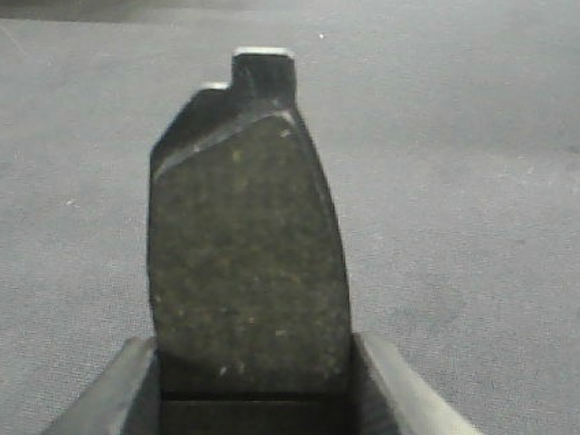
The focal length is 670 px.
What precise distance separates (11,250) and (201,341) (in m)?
0.47

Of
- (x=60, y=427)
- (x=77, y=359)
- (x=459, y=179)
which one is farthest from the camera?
(x=459, y=179)

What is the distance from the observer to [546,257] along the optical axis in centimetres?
50.8

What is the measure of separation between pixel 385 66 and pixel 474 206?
288 millimetres

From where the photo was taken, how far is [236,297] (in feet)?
0.38

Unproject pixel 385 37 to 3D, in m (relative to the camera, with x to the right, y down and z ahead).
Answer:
(0.121, -0.229, 0.865)

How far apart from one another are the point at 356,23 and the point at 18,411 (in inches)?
26.64

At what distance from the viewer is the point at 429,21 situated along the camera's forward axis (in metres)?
0.90

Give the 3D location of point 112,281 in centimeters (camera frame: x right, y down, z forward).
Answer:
(-13.4, 4.9, 50.4)

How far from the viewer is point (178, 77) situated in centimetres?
80.0

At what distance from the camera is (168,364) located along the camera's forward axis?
0.12m

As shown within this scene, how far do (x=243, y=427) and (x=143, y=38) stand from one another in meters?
0.85

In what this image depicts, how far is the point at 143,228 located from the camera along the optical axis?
557 millimetres

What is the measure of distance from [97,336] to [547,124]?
0.47m

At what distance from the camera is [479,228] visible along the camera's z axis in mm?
538

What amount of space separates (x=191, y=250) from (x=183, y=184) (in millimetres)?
11

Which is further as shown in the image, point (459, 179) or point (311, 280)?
point (459, 179)

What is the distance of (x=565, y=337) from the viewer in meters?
0.44

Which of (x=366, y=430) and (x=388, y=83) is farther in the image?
(x=388, y=83)

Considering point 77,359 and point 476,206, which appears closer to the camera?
point 77,359

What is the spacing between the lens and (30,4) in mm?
1044

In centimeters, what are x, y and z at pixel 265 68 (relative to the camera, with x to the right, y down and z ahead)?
(-0.4, -2.5, 11.4)

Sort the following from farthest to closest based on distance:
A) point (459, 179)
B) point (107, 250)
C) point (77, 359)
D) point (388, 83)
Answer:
point (388, 83), point (459, 179), point (107, 250), point (77, 359)
